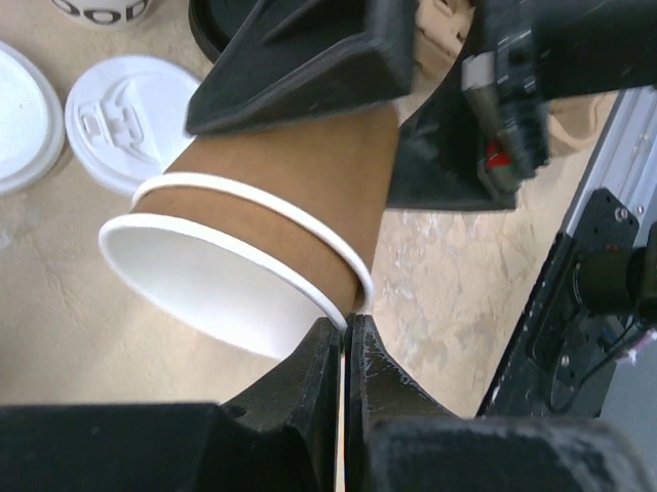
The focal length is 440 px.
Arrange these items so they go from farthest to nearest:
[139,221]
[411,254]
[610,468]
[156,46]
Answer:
[411,254], [156,46], [139,221], [610,468]

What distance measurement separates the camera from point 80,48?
0.956ft

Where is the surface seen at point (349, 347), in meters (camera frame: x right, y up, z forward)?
(0.006, -0.026, 0.112)

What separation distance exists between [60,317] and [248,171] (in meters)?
0.209

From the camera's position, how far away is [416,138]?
0.676 ft

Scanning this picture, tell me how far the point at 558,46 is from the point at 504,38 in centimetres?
2.5

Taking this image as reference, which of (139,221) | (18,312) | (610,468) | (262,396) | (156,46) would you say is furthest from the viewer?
(156,46)

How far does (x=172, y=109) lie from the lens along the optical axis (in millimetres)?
287

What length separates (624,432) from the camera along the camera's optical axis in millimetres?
418

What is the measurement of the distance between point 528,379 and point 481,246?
13.0 cm

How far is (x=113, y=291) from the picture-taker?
28.5cm

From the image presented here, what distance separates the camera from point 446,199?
195mm

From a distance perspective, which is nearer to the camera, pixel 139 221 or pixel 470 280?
pixel 139 221

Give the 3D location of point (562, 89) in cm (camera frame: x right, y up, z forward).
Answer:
(7.4, 5.0, 13.4)

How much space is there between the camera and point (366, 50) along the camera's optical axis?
9.1cm

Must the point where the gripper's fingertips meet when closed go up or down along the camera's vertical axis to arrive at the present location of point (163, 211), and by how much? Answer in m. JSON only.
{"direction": "up", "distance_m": 0.036}

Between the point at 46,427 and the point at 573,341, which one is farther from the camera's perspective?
the point at 573,341

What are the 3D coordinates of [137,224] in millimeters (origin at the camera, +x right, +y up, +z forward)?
(-52, 6, 126)

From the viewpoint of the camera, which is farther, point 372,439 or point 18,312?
point 18,312

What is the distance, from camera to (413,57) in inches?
3.99

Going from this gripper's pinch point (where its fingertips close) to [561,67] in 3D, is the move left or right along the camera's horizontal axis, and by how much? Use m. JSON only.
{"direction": "right", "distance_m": 0.064}

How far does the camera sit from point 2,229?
10.61 inches

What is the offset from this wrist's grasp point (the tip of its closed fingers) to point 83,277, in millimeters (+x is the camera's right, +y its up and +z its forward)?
(-154, 7, 133)

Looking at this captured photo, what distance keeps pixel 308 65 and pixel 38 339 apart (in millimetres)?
252

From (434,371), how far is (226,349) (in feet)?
0.554

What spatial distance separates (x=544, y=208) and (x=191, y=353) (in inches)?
13.46

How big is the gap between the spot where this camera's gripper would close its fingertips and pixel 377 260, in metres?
0.204
